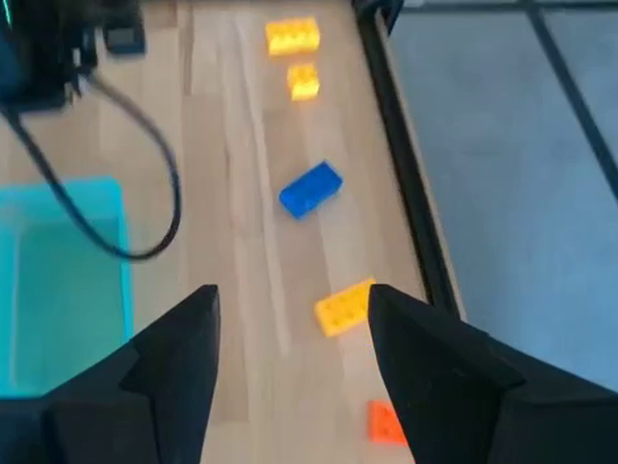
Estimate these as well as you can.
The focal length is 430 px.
To reach the blue block @ [317, 184] in this image, which way should the yellow block @ [343, 308] go vertically?

Up

Name the horizontal direction in the image that the yellow block @ [343, 308] should be moved to align with the gripper.

Left

Can you confirm whether the gripper is to the right of the blue block @ [317, 184]?

Nope

